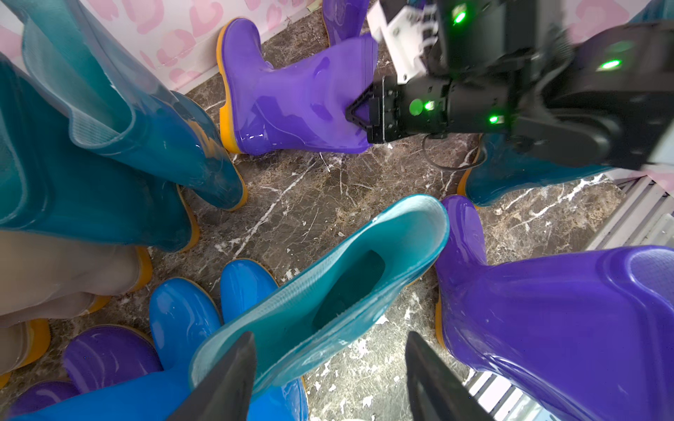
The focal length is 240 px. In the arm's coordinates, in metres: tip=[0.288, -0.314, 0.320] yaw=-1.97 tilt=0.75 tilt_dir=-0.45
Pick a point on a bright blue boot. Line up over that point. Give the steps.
Bright blue boot: at (246, 281)
Spot straight below the gripper: (320, 296)
Error right in the picture ≈ -0.110 m
Error up in the picture ≈ 0.023 m
Picture right, in the arm's axes = (cos(yaw), sin(yaw)) = (cos(-1.97), sin(-1.97)) = (-0.389, -0.921)
Picture up, in the arm's axes = (-sin(yaw), cos(yaw)) = (0.921, -0.389)
Move = error right * picture right + error up * picture up = -0.110 * (-0.389, -0.921) + 0.023 * (0.921, -0.389) = (0.064, 0.092) m
Target = tip + move = (0.288, -0.314) + (0.064, 0.092) = (0.352, -0.222) m
Distance to move = sqrt(0.064^2 + 0.092^2) = 0.112 m
Lined up already (within 0.02 m)? 0.112 >= 0.02, so no
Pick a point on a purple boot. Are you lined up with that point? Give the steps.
Purple boot: at (284, 108)
Spot straight below the gripper: (320, 296)
Error right in the picture ≈ -0.059 m
Error up in the picture ≈ 0.266 m
Picture right, in the arm's axes = (cos(yaw), sin(yaw)) = (cos(-1.97), sin(-1.97)) = (-0.389, -0.921)
Picture up, in the arm's axes = (-sin(yaw), cos(yaw)) = (0.921, -0.389)
Move = error right * picture right + error up * picture up = -0.059 * (-0.389, -0.921) + 0.266 * (0.921, -0.389) = (0.268, -0.049) m
Target = tip + move = (0.288, -0.314) + (0.268, -0.049) = (0.556, -0.363) m
Distance to move = sqrt(0.268^2 + (-0.049)^2) = 0.272 m
Lined up (within 0.02 m)? 0.272 >= 0.02, so no
